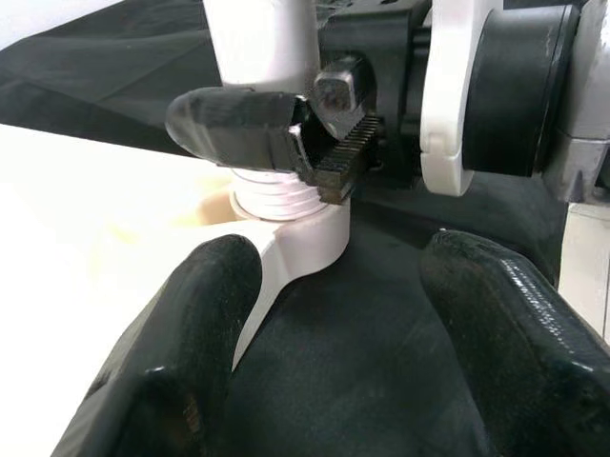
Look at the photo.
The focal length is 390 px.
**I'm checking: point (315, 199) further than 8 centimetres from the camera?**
Yes.

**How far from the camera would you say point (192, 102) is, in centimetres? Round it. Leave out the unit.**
12

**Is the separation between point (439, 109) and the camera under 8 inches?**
Yes.

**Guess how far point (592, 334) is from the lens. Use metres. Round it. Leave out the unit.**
0.06

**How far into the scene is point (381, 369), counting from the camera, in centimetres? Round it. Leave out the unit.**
13

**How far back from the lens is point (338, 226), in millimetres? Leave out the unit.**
157

